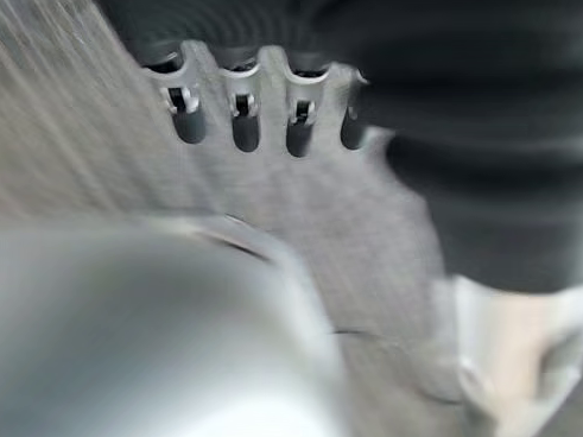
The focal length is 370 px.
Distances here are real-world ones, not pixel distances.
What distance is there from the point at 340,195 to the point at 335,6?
760 millimetres

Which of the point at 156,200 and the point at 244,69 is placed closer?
the point at 244,69

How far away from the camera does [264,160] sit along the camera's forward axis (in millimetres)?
732

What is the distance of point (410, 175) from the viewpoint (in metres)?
0.072

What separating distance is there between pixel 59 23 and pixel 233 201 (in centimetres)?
37.8

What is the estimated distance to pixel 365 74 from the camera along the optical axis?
6.3 centimetres

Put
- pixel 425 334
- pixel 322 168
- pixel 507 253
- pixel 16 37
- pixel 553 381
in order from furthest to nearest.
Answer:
1. pixel 425 334
2. pixel 322 168
3. pixel 16 37
4. pixel 553 381
5. pixel 507 253

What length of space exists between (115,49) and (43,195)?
25.7 cm

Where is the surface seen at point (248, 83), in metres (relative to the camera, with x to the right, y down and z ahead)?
(-0.023, -0.073, 0.204)

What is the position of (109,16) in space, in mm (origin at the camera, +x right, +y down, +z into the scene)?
(-36, -40, 76)

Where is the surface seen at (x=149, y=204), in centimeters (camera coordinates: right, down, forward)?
(-24.0, -2.3, 64.1)

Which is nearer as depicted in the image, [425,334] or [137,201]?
[137,201]

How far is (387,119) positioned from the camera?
64mm

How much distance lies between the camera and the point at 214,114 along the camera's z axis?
2.265 ft

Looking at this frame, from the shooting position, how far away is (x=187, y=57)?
5.92 inches

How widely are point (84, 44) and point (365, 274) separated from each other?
0.675 m

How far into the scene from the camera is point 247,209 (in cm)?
71.6

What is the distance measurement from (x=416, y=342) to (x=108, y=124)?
81.3cm

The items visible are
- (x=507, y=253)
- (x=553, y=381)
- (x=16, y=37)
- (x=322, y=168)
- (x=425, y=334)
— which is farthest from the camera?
(x=425, y=334)

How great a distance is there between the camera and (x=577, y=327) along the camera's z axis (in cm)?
13.1

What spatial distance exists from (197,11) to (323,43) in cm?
2.5

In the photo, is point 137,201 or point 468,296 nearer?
point 468,296

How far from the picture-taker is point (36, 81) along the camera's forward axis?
0.578 meters
